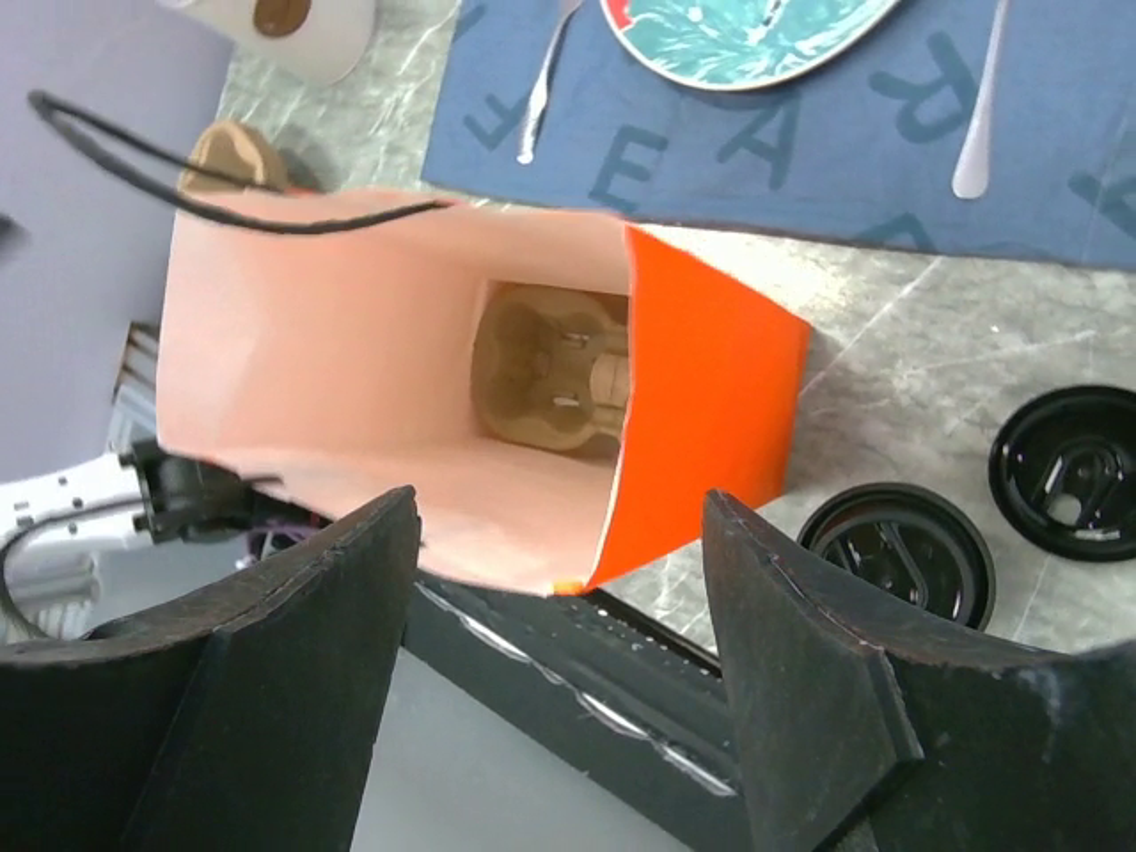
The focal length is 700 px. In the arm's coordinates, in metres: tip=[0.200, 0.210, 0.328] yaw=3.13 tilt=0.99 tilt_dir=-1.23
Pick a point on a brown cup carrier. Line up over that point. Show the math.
Brown cup carrier: at (551, 370)
Going straight down, the gripper lands at: (825, 464)
Error right in the picture: about -0.170 m
Error up in the picture: about 0.063 m
Picture right, in the arm's axes = (cos(yaw), sin(yaw)) = (cos(3.13), sin(3.13)) = (-1.000, 0.012)
Picture up, in the arm's axes = (-sin(yaw), cos(yaw)) = (-0.012, -1.000)
Move = error right * picture right + error up * picture up = -0.170 * (-1.000, 0.012) + 0.063 * (-0.012, -1.000) = (0.169, -0.065) m
Goal = tip + move = (0.200, 0.210) + (0.169, -0.065) = (0.369, 0.145) m
Length of the move = sqrt(0.169^2 + (-0.065)^2) = 0.181 m
Lined up before the move (within 0.02 m)? 0.181 >= 0.02, so no
